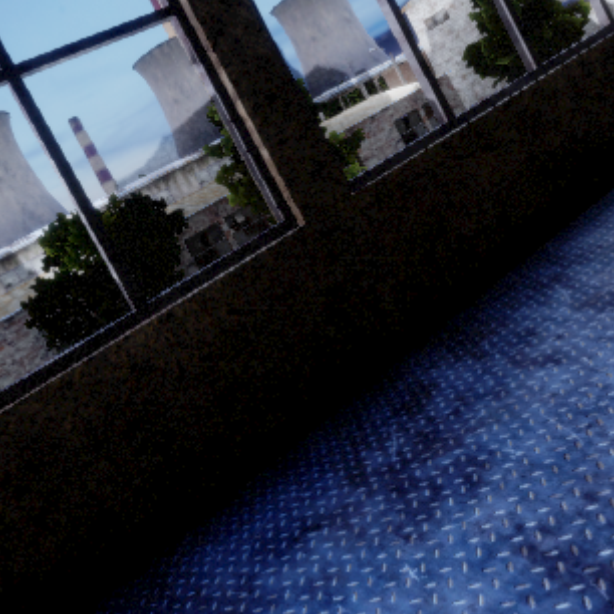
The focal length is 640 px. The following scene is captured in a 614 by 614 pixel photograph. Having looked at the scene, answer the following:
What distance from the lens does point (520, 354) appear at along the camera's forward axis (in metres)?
3.07

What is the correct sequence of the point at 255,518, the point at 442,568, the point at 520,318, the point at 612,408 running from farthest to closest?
the point at 520,318 > the point at 255,518 > the point at 612,408 > the point at 442,568

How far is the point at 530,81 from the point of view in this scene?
4.29 m

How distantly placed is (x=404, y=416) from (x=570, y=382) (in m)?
0.74

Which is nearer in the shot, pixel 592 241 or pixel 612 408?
pixel 612 408

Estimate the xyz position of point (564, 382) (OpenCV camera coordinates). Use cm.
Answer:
(100, 27, 270)

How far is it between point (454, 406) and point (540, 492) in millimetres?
758

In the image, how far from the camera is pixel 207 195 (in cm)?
2817

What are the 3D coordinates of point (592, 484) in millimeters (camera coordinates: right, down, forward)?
(854, 512, 2129)

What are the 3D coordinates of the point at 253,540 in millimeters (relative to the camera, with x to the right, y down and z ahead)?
(-226, 912, 2759)

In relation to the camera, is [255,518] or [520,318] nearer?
[255,518]

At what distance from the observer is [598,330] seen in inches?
115

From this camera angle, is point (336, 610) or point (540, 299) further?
point (540, 299)

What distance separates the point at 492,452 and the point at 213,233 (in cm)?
3361

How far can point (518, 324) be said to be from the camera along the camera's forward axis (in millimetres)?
3357

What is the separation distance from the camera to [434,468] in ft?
8.54

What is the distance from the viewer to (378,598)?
214 cm

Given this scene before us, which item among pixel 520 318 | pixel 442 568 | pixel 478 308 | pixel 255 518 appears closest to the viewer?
pixel 442 568

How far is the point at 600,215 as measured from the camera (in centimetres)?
417

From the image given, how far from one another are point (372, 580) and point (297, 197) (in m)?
1.85

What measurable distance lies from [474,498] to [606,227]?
2.31 meters

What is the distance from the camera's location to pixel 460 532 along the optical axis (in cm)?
222

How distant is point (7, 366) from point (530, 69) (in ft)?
71.5
